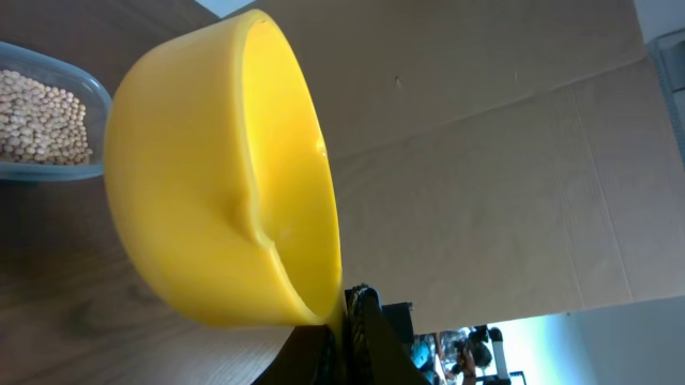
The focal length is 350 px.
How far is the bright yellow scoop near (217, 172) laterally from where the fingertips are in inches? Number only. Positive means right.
-0.9
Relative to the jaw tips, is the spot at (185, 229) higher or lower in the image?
higher
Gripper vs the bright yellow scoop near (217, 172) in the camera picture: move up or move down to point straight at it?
up
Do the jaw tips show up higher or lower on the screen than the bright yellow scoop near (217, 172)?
lower
